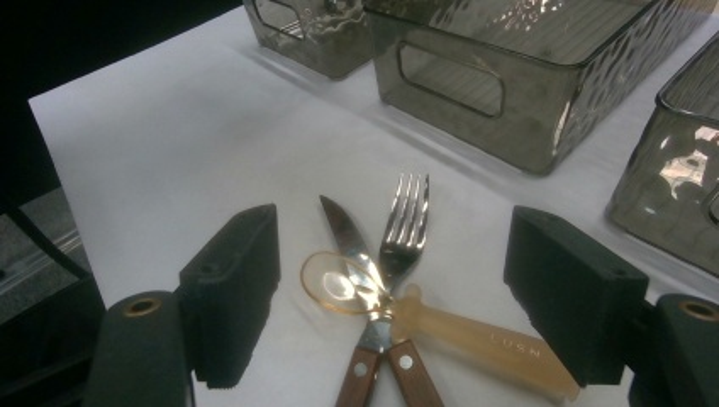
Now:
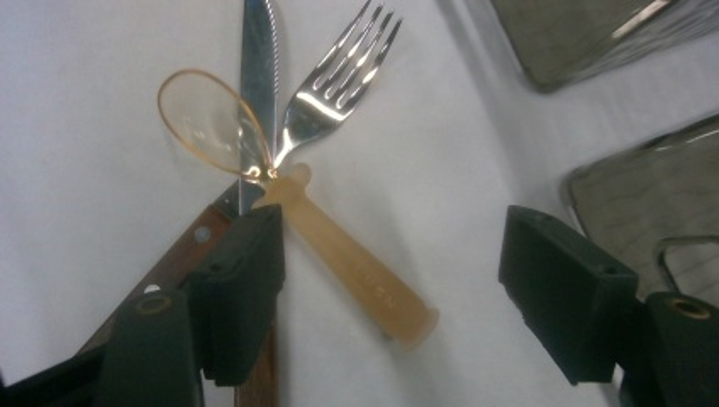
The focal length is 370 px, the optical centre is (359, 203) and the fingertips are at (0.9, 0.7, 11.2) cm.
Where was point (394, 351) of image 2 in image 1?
out of view
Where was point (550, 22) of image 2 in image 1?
[518, 135]
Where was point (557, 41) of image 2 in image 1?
[531, 145]
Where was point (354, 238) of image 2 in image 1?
[477, 320]
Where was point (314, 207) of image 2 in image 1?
[434, 310]
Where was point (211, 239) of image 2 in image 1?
[368, 371]
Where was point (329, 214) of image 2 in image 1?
[448, 310]
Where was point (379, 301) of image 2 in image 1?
[523, 354]
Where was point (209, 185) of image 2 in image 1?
[349, 331]
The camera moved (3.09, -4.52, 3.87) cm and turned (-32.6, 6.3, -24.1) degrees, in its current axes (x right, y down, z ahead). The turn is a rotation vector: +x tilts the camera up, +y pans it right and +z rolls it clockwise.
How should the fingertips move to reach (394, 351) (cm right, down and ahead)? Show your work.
Match in image 1: out of view, so can't triangulate
Depth by eye ≈ 14.8 cm
Right of the camera = (x - centre x) × depth / focal length = (394 - 359) × 14.8 / 370 = 1.4 cm
Down from the camera = (y - centre y) × depth / focal length = (351 - 203) × 14.8 / 370 = 5.9 cm
Offset = (right, down, depth) - fingertips = (1.4, 5.9, 14.8) - (0.9, 0.7, 11.2) = (0.5, 5.2, 3.6) cm
If I closed now, would that point be between the fingertips? no
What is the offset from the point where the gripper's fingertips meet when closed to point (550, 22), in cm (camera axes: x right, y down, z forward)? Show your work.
Match in image 1: (518, 135)
Lens distortion: small
With the camera's turn undone = (518, 135) rotated by (32.6, -6.3, 24.1) degrees = (571, -31)
Shift in y = -31 - 22 = -53 px
Pixels from centre = -31 - 203 = -234 px
Depth = (focal length × move down - pixels from centre × move ahead) / shift = (370 × (-4.52) - (-234) × 3.87) / (-53) = (-1672.4 - (-905.58)) / (-53) = -766.82 / (-53) = 14.5 cm
Right of the camera = (x - centre x) × depth / focal length = (550 - 359) × 14.5 / 370 = 7.5 cm
Down from the camera = (y - centre y) × depth / focal length = (22 - 203) × 14.5 / 370 = -7.1 cm
Offset = (right, down, depth) - fingertips = (7.5, -7.1, 14.5) - (0.9, 0.7, 11.2) = (6.6, -7.8, 3.3) cm
If I closed now, would that point be between the fingertips? no
